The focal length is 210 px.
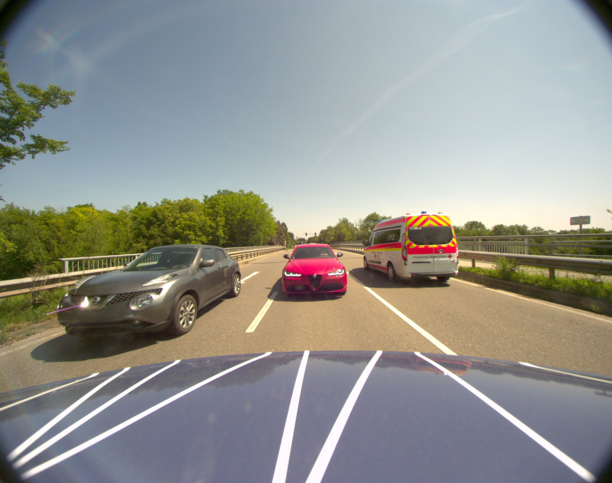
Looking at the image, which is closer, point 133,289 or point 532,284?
point 133,289

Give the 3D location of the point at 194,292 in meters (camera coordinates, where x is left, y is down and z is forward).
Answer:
(2.12, 0.91, 4.06)

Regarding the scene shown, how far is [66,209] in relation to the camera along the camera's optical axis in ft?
179

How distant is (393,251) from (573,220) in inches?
320

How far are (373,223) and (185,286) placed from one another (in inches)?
2157

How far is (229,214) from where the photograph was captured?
1878 inches

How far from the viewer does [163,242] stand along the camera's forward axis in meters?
39.9

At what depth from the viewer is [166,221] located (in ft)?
129

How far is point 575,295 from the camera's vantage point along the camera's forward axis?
15.7ft

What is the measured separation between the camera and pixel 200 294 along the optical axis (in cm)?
428

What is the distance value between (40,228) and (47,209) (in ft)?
63.1

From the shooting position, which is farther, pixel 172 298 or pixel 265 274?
pixel 265 274

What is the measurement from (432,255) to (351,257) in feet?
49.4

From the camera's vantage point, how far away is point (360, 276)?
9864mm

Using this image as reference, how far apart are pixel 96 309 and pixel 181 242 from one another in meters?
38.6

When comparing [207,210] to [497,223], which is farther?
[497,223]

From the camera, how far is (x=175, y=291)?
3540 mm

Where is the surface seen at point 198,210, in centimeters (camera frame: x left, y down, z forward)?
(2156, -658, 4272)

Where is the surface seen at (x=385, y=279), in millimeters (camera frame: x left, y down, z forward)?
(-3221, 1449, 8848)

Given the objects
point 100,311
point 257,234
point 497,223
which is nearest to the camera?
point 100,311

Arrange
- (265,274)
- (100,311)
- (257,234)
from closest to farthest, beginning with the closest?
(100,311) → (265,274) → (257,234)

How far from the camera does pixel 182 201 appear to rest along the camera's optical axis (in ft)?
140

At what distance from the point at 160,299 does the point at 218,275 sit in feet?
6.19
